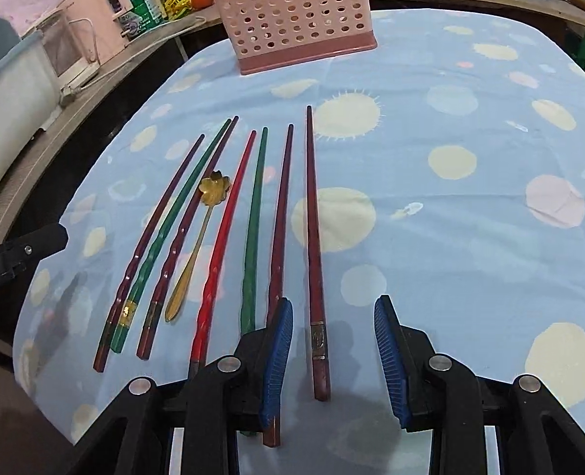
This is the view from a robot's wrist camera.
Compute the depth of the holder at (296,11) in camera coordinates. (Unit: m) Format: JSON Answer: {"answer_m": 0.284}
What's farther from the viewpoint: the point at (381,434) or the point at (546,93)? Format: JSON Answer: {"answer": "point at (546,93)"}
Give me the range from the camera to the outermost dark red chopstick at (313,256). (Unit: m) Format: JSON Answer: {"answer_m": 0.175}
